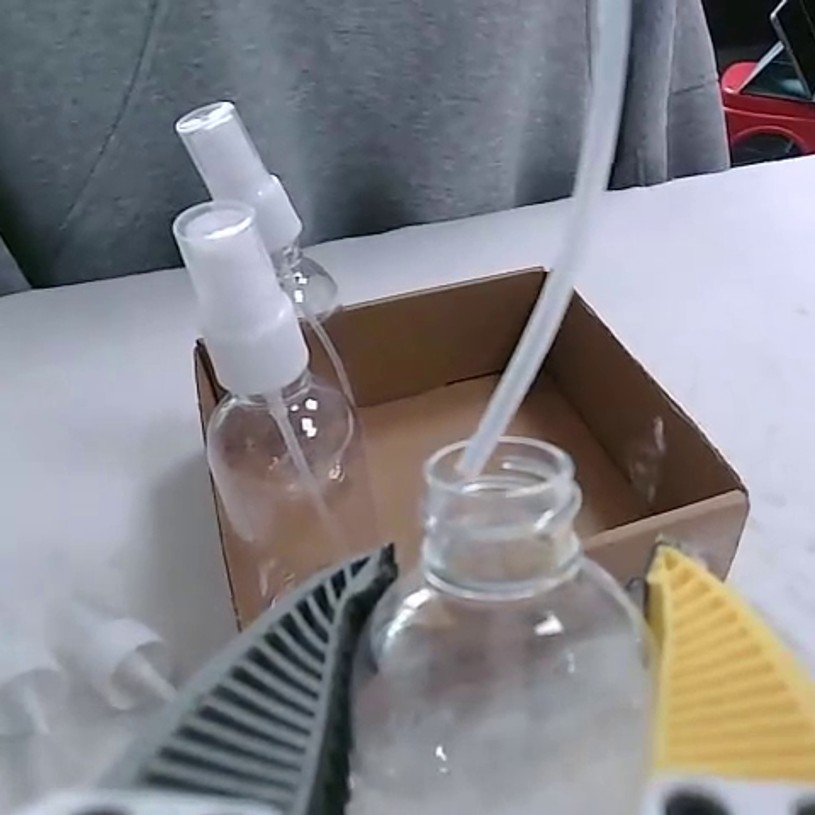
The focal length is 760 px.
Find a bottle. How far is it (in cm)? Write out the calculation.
Position in the image: (503, 688)
Edge pixels: (367, 626), (644, 626)
Span in the image = 644 - 367 = 277 px
True span: about 3.8 cm
Depth = focal length * true span / span in the image = 760 * 3.8 / 277 = 10.4 cm
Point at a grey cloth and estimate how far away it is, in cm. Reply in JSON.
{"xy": [398, 111], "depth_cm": 47.1}
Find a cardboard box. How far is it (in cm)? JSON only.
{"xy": [423, 355], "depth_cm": 35.9}
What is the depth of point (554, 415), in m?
0.363
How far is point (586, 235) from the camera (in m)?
0.483
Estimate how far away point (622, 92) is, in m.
0.520
